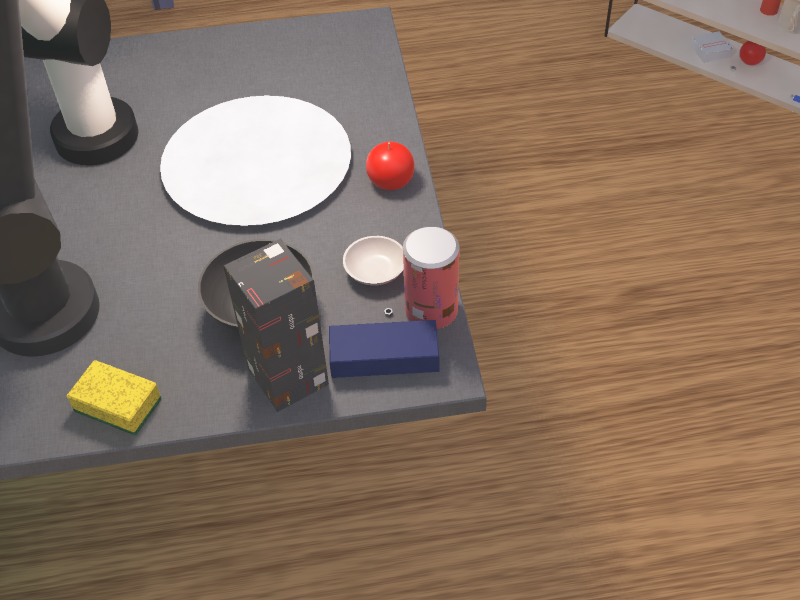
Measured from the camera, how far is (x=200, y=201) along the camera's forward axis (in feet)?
4.658

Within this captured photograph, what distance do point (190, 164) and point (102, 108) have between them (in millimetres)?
144

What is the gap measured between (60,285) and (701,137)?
5.526 feet

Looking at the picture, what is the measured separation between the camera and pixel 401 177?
1.402m

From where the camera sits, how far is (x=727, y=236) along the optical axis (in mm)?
2250

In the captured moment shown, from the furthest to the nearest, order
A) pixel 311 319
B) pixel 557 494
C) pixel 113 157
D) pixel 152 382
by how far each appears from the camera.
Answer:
1. pixel 557 494
2. pixel 113 157
3. pixel 152 382
4. pixel 311 319

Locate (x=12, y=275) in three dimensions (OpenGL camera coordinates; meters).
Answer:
(-0.437, 0.028, -1.169)

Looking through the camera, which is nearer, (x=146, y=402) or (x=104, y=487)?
(x=146, y=402)

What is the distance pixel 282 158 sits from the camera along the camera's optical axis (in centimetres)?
148.2

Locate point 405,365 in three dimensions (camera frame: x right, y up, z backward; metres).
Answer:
(0.006, -0.077, -1.224)

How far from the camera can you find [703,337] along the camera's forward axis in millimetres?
2076

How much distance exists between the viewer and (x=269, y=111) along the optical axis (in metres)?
1.539

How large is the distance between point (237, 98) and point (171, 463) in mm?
725

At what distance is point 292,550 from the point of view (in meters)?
1.806

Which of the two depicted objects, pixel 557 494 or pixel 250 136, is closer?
pixel 250 136

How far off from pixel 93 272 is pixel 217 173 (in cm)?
22.9

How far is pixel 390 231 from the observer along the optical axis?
4.556ft
